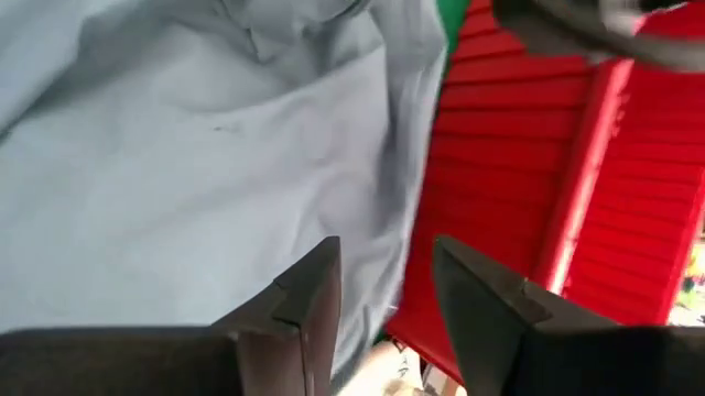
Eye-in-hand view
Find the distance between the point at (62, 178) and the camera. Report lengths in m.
0.179m
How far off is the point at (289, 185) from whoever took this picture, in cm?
23.1cm
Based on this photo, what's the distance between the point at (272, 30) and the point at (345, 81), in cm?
6.5cm
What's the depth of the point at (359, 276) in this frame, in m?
0.249m
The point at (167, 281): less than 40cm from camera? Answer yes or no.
Yes
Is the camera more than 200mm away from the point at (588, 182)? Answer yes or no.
Yes
